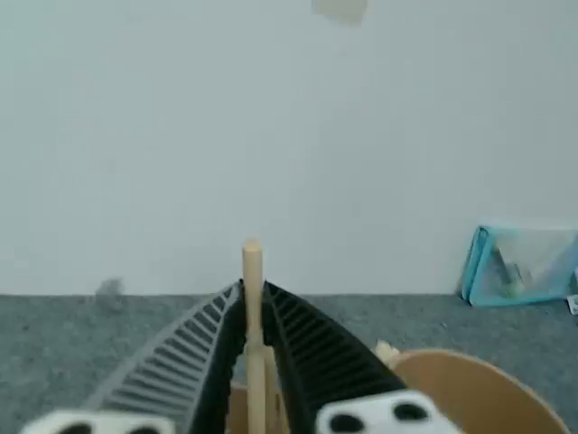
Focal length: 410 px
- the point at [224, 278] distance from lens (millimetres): 489
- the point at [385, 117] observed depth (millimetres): 456
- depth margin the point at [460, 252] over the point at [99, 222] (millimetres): 156
